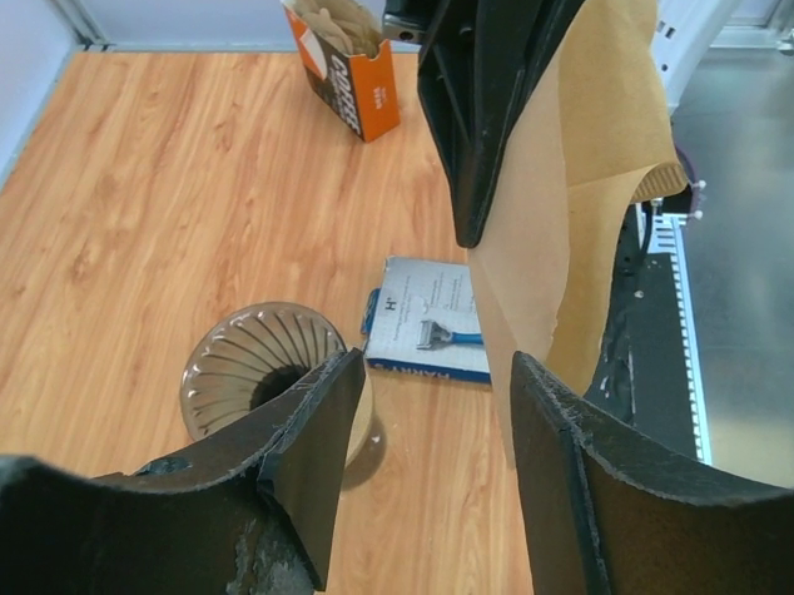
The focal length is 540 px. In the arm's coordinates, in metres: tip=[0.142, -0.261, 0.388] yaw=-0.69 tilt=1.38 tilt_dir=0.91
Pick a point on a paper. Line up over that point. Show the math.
Paper: pixel (590, 157)
Going straight down, the gripper lands at: (472, 517)
Offset right in the picture ≈ 0.043 m
Offset up in the picture ≈ 0.042 m
Picture right, in the arm's axes = (cos(yaw), sin(yaw)) = (cos(-0.69), sin(-0.69)) = (0.771, -0.637)
Picture up, in the arm's axes = (-sin(yaw), cos(yaw)) = (0.637, 0.771)
Move = offset right * picture right + offset up * picture up = 0.043 * (0.771, -0.637) + 0.042 * (0.637, 0.771) = (0.060, 0.005) m
Target = tip + move = (0.142, -0.261) + (0.060, 0.005) = (0.202, -0.256) m
Distance to move = sqrt(0.060^2 + 0.005^2) = 0.060 m
Lined up already (within 0.02 m)? 0.060 >= 0.02, so no
